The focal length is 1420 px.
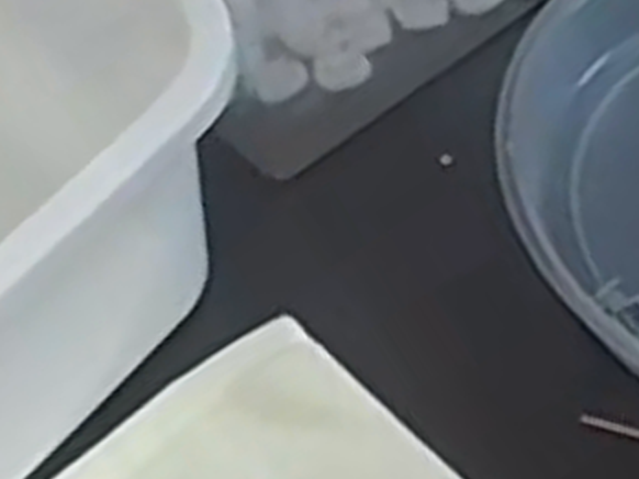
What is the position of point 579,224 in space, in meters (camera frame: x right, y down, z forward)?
(0.091, -0.005, 0.512)

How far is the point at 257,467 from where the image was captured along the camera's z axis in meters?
0.46

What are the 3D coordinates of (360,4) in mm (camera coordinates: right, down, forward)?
(16, -95, 581)

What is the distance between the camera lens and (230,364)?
48.7 centimetres

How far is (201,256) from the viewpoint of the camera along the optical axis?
0.50 metres

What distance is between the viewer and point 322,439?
0.46 m

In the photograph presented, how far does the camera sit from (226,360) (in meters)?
0.49

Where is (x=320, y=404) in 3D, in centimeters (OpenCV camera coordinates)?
(0.0, 5.4, 46.5)

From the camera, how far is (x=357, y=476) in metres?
0.45

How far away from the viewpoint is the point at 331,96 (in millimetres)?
567

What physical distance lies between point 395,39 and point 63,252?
0.23m

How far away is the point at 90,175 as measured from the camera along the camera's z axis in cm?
39.6

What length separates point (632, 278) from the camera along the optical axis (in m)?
0.50
